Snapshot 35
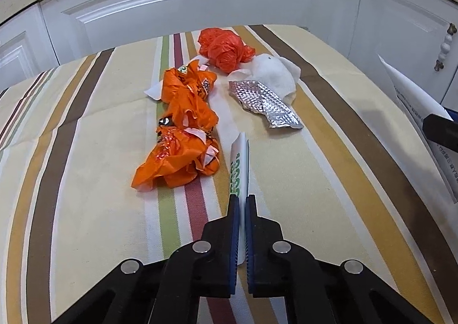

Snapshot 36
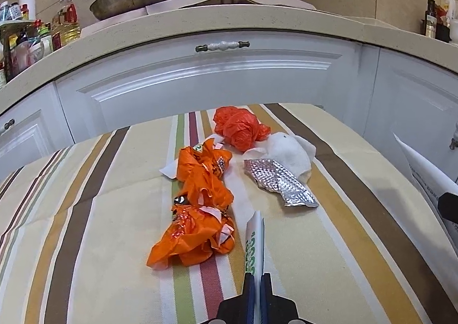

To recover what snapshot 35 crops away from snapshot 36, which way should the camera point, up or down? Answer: up
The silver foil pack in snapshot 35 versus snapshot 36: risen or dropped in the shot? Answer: risen
